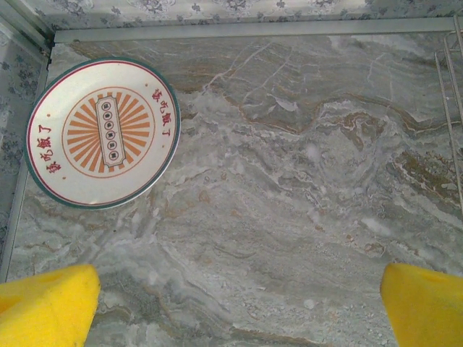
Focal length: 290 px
Does the round plate measure less than 9 centimetres from side to side?
nope

From this vantage point, how far off is the round plate (centimeters)?
36.4 centimetres

